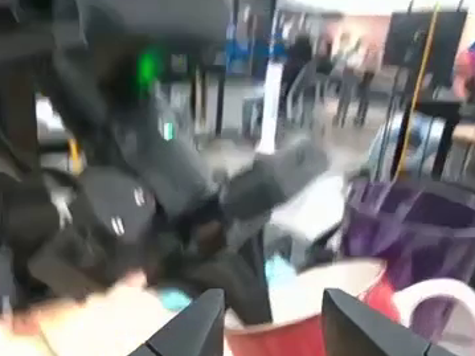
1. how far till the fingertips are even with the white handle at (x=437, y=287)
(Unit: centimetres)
11.5 centimetres.
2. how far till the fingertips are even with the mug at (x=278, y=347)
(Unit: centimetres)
7.4 centimetres.
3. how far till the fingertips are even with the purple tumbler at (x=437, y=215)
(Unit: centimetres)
19.1 centimetres.
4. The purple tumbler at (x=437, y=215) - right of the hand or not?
Yes.
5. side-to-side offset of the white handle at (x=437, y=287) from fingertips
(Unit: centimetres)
9.9 centimetres right.
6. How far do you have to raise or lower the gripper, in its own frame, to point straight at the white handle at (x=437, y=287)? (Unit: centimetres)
5.6 centimetres down.
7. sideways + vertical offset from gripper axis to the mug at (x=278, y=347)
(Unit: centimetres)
0.8 centimetres right, then 6.6 centimetres down.
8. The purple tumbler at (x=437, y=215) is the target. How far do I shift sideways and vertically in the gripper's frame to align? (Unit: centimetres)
12.9 centimetres right, then 3.9 centimetres down.
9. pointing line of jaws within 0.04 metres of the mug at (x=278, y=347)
No.
